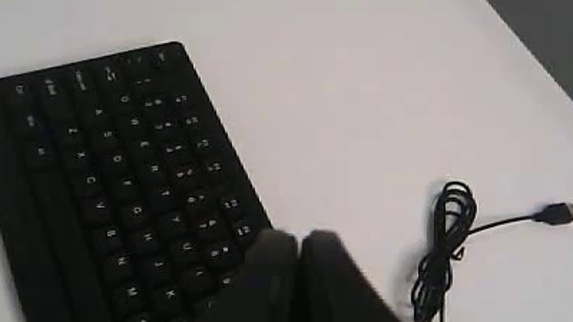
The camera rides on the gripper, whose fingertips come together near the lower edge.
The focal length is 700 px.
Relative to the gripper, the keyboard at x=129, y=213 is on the left.
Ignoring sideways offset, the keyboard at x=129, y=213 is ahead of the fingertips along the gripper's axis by 27.2 cm.
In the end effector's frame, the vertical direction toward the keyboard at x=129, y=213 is down.
